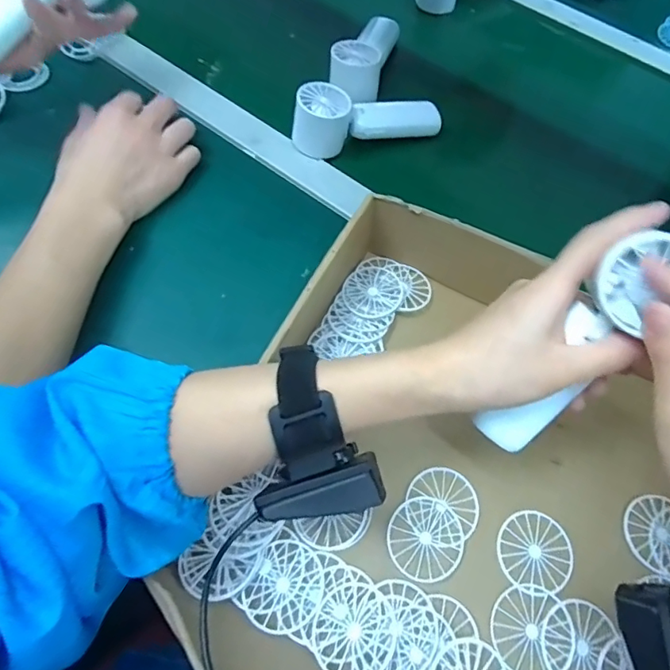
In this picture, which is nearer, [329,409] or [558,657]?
[329,409]

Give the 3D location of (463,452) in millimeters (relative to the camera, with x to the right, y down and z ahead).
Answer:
(100, 89, 397)

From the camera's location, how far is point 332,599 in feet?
1.140

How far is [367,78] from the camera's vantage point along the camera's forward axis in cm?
52.6

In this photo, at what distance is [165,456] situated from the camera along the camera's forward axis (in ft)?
0.883

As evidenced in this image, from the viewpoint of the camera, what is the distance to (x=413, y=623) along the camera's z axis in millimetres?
337

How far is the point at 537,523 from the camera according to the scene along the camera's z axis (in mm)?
364

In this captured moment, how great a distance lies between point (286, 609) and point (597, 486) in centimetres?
23.3

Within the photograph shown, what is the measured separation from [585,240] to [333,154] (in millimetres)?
326

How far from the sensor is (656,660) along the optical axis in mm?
266

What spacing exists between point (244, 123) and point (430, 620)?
479mm

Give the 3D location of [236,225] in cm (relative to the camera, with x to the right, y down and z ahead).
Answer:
(-9.8, -11.3, 52.1)

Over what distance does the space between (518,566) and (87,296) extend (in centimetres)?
37.4

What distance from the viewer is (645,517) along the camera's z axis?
1.194 ft

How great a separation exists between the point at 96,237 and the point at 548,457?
0.398 meters

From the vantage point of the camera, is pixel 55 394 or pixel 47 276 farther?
pixel 47 276

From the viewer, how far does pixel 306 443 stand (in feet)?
0.921

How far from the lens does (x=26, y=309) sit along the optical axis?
38.0 centimetres

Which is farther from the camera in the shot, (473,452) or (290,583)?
(473,452)

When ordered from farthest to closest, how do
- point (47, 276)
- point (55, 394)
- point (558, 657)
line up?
point (47, 276) > point (558, 657) > point (55, 394)

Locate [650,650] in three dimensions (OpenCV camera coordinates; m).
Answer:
(0.163, 0.160, 0.268)

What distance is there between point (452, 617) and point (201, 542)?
0.169 m

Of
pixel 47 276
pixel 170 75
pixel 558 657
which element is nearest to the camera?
pixel 558 657
